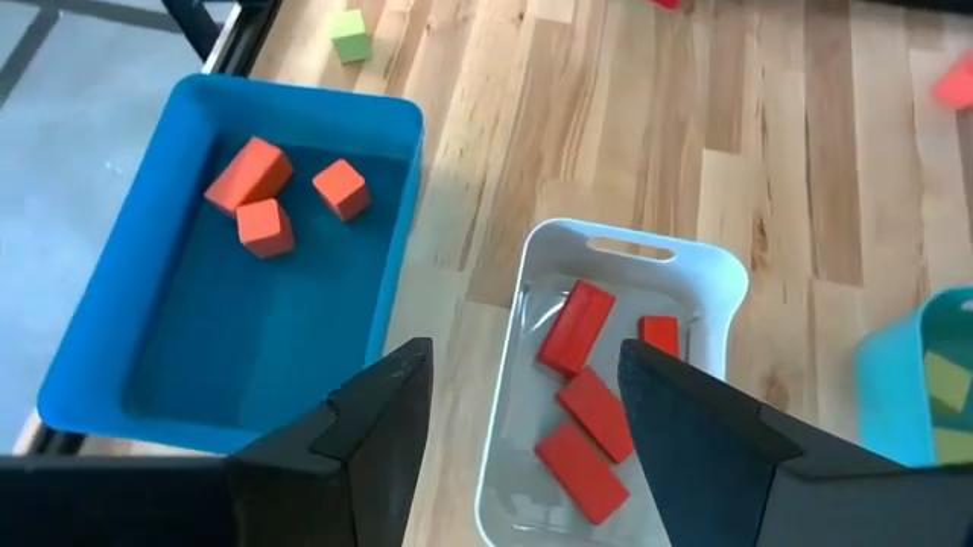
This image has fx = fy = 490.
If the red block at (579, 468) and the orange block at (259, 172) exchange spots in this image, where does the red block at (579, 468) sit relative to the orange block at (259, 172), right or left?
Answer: left
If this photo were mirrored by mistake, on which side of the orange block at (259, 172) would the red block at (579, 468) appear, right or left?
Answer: left
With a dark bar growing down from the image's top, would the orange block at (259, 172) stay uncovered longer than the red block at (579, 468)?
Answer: no
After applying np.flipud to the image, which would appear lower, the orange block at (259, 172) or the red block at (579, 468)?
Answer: the orange block
